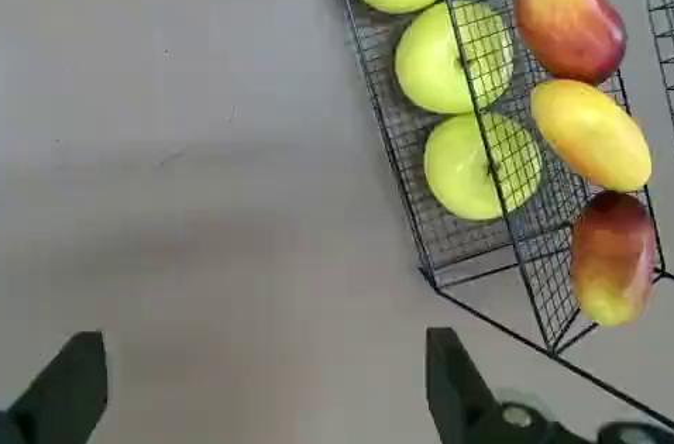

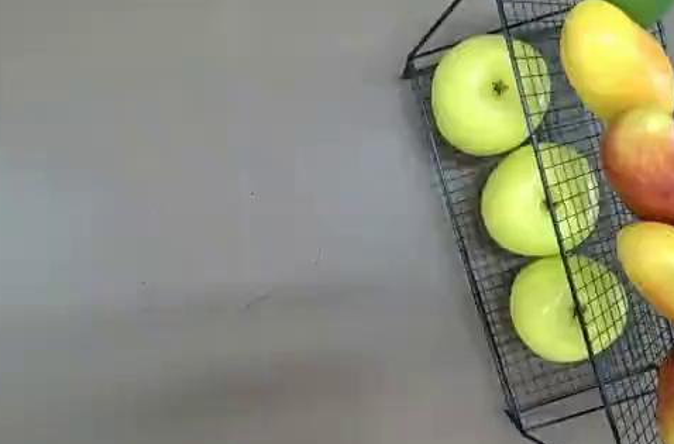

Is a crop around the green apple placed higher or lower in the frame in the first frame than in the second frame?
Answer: higher
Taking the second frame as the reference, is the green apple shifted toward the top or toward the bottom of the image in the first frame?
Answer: toward the top
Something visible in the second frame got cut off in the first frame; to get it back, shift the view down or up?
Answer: up
